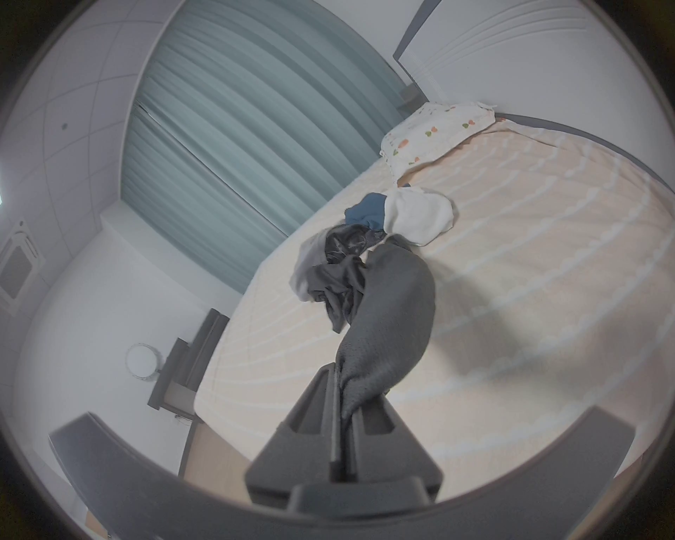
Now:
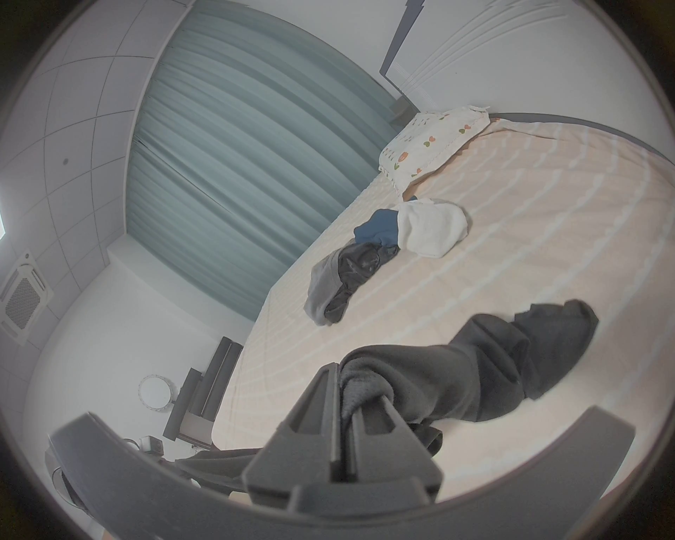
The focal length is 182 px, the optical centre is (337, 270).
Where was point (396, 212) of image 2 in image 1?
[385, 196]
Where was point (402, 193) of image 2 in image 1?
[397, 180]
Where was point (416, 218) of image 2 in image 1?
[403, 205]
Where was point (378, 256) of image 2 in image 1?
[365, 238]
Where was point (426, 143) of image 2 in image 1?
[428, 133]
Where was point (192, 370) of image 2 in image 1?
[179, 340]
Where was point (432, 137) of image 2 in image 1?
[435, 127]
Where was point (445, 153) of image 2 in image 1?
[445, 145]
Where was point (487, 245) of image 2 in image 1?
[469, 239]
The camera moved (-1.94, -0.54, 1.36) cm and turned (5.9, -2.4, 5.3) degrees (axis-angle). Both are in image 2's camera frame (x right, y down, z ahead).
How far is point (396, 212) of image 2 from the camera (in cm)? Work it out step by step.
Same point in image 1: (385, 196)
Lens distortion: small
Without the rotation = (385, 196) rotated by (-5.9, 2.4, -5.3) degrees = (385, 212)
Parallax in x = 385 - 396 = -11 px
Pixels from centre = 385 - 337 = 48 px
Depth = (focal length · move right - pixels from centre · move ahead) / parallax = (182 · (-1.94) - 48 · 1.36) / (-11) = (-353.08 - 65.28) / (-11) = -418.36 / (-11) = 38.0 cm
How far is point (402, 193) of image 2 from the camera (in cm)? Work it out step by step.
Same point in image 1: (397, 180)
Lens distortion: too large to triangulate
Estimated depth ≈ 57.0 cm
